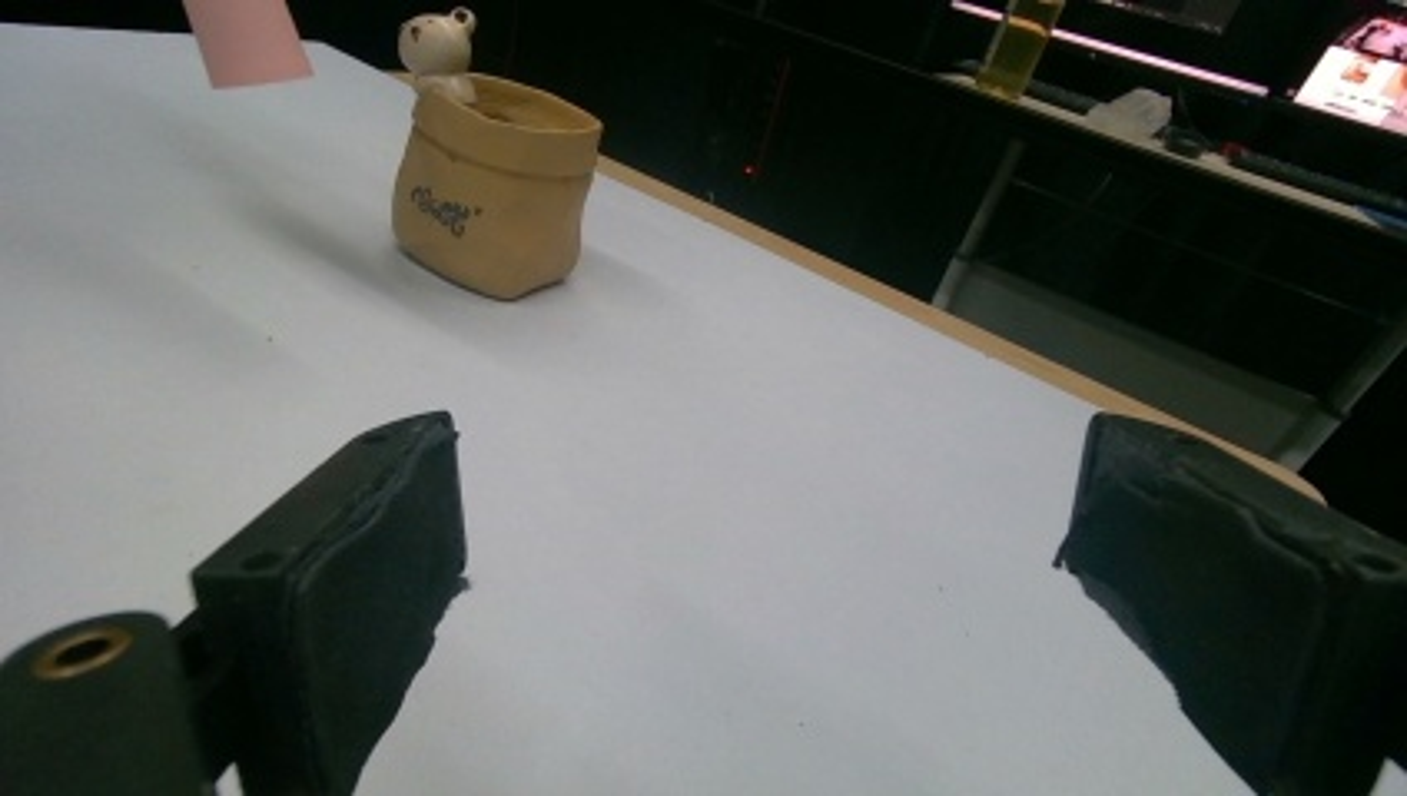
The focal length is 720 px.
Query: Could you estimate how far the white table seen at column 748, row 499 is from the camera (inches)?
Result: 9.7 in.
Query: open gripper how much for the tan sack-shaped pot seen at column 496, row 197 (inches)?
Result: 3.1 in.
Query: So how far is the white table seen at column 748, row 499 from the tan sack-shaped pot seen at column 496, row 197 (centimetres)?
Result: 16.0 cm.
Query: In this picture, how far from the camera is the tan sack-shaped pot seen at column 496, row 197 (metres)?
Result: 0.293 m.
